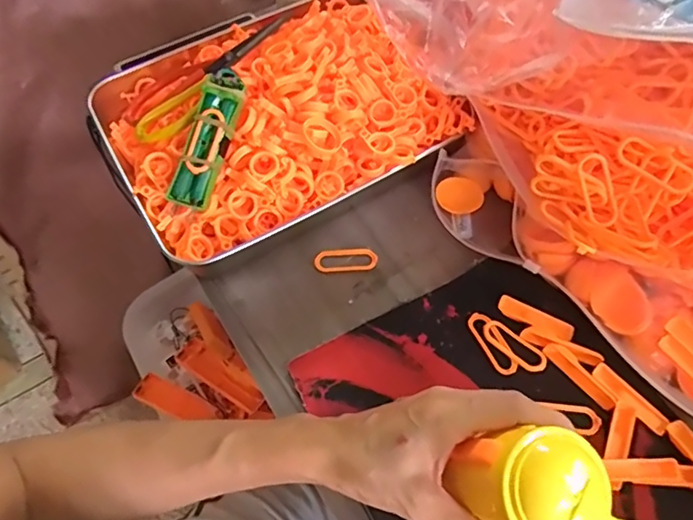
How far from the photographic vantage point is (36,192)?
0.785 meters

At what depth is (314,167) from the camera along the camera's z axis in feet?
1.469

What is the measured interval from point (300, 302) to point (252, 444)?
15.3 cm

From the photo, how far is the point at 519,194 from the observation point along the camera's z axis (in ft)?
1.453

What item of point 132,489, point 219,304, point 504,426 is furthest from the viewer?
point 219,304

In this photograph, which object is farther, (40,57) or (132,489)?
(40,57)

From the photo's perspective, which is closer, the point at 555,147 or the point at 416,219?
the point at 555,147

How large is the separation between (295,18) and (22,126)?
46.8cm

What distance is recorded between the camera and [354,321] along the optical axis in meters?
0.443

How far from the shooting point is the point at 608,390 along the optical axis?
0.401 m

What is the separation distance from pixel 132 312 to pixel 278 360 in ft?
1.130

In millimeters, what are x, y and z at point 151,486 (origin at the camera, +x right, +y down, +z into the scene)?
(-117, 136, 320)

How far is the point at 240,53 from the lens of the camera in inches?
18.99

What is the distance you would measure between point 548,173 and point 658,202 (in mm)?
76

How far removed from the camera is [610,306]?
16.15 inches

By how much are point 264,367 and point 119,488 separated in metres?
0.137

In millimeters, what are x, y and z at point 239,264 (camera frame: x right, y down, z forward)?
(-93, 4, 464)

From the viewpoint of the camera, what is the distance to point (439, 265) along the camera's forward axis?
0.466 metres

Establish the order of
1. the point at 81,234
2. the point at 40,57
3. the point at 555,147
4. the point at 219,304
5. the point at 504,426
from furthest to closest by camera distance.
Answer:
the point at 81,234
the point at 40,57
the point at 219,304
the point at 555,147
the point at 504,426

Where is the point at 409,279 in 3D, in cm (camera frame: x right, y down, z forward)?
(5.5, 1.7, 46.0)

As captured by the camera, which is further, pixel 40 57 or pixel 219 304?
pixel 40 57

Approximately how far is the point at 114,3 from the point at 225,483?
64.2 cm

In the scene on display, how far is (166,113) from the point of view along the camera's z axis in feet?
1.558
